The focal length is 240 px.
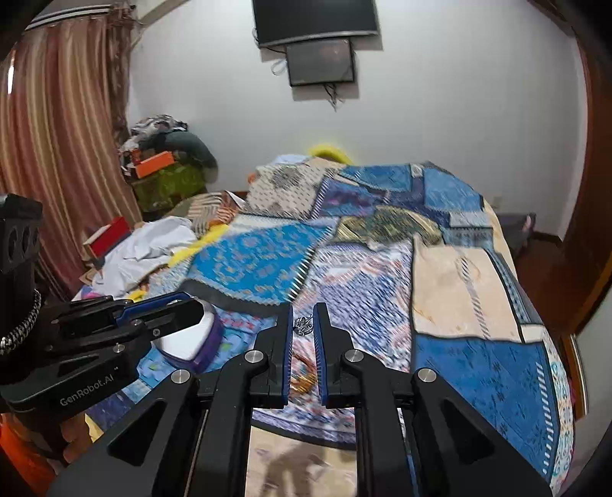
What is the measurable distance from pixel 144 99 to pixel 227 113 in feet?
3.138

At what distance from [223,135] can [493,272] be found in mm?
1784

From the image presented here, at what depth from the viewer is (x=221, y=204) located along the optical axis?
3.624 feet

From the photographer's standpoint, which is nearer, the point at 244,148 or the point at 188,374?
the point at 188,374

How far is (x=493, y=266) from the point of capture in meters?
0.300

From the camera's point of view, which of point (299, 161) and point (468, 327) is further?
point (299, 161)

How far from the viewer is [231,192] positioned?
1084 millimetres

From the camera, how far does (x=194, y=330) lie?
278 mm

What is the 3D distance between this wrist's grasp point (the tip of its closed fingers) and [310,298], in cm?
18.7

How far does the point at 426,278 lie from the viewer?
0.297 meters

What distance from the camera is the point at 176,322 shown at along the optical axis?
0.128 meters

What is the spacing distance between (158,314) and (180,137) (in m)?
1.694

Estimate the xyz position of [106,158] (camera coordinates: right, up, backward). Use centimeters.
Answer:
(-149.2, 73.5, -126.7)

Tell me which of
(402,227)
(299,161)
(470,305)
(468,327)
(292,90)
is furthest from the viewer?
(292,90)

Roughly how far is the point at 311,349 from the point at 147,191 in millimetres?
1760

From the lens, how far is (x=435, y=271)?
30.6cm

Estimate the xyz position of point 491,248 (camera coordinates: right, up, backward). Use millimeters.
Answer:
(469, 12, -432)

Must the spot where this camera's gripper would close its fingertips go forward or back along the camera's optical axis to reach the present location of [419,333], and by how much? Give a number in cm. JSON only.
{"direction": "forward", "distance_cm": 9.0}

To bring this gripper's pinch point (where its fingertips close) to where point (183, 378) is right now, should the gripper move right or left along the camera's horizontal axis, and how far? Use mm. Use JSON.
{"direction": "left", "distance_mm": 38}

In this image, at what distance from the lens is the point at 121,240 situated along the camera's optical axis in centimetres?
100.6

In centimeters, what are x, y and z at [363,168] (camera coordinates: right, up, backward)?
(24.3, 31.7, -81.9)

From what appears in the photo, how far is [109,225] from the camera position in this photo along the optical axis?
975 mm

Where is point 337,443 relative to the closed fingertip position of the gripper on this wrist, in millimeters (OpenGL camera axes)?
(28, -105, -2)

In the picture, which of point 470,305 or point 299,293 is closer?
point 470,305

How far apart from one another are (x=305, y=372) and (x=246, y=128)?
5.437 ft

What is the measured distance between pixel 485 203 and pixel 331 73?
108.0cm

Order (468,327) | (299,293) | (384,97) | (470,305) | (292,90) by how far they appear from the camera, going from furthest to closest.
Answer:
1. (292,90)
2. (384,97)
3. (299,293)
4. (470,305)
5. (468,327)
